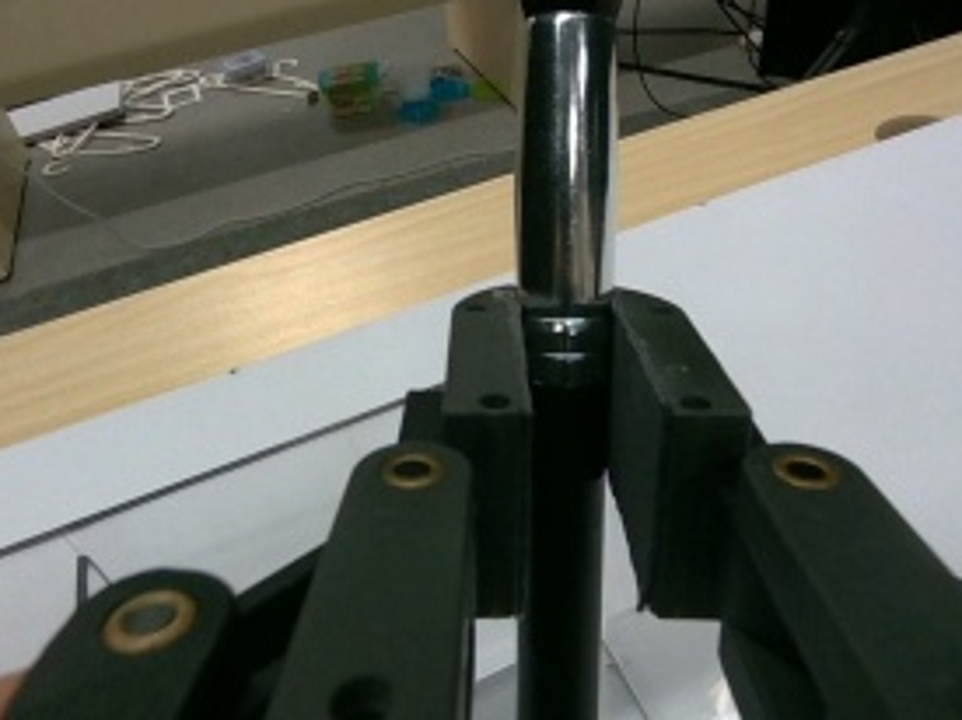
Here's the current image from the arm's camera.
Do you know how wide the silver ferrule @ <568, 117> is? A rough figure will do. 1 cm
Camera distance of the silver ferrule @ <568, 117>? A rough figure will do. 9 cm
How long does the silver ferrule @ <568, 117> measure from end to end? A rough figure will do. 4 cm
